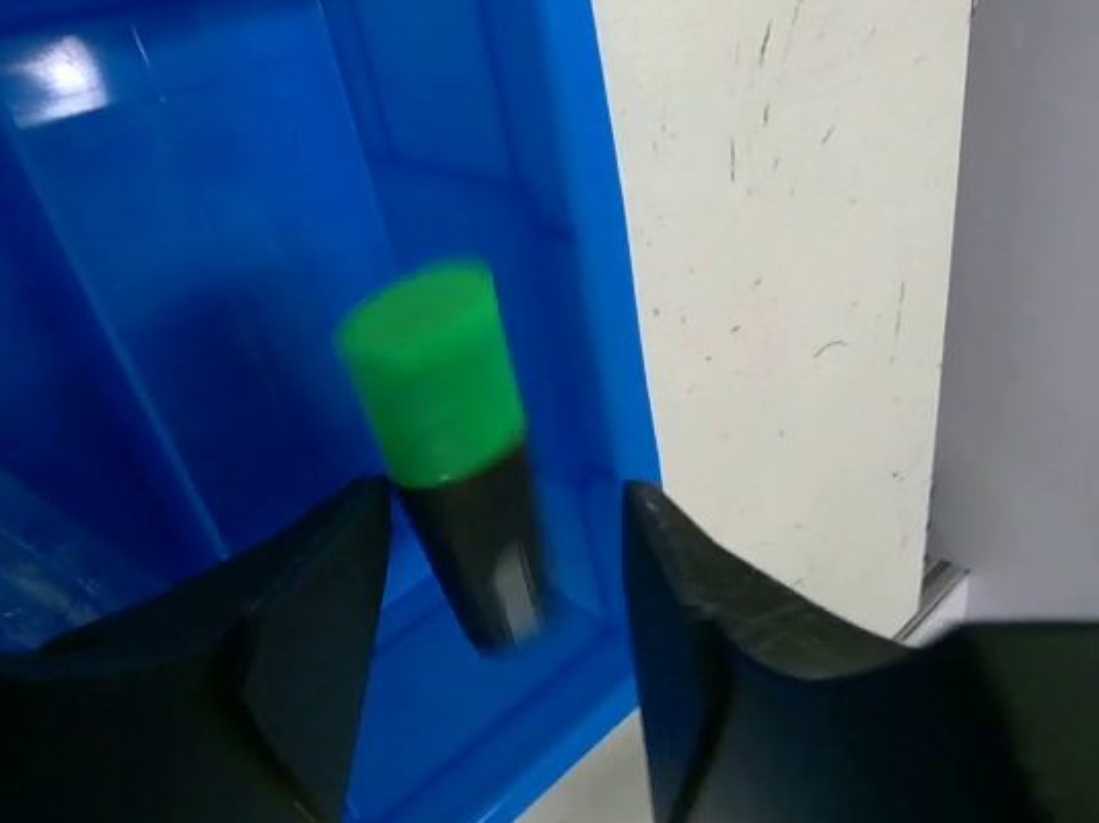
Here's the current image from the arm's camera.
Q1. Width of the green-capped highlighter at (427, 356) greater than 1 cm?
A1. Yes.

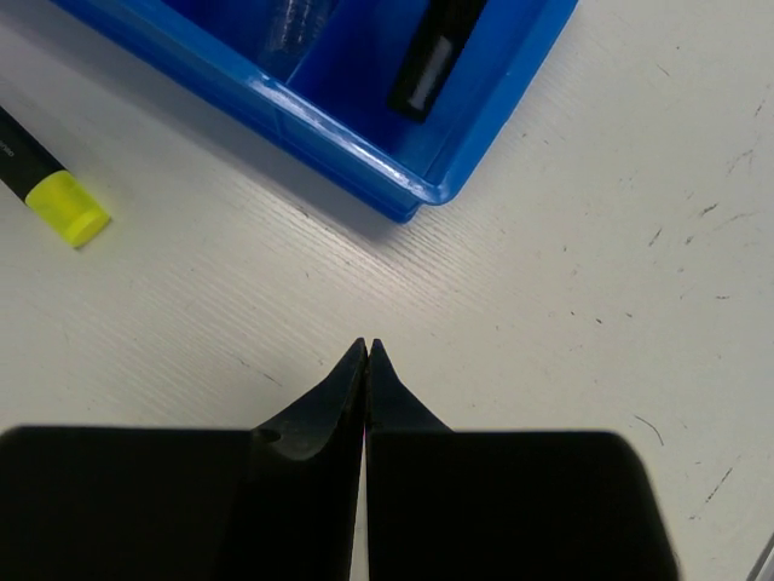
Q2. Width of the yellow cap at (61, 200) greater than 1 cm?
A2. Yes.

